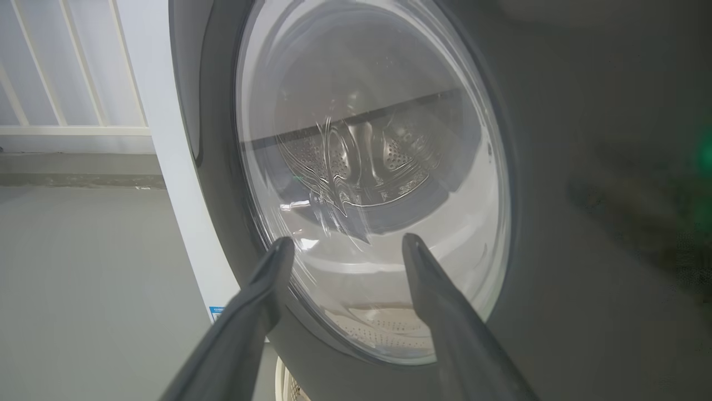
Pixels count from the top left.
Range to pixel (147, 176)?
1063 millimeters
does pixel (87, 63) sit closer to the lens than pixel (146, 18) does
Write 1 for yes and 0 for no.
0
Now find how far pixel (74, 313) is from pixel (147, 176).
610 millimeters
Is pixel (63, 216) more in the foreground than pixel (173, 269)? Write 1 for yes and 0 for no.
0
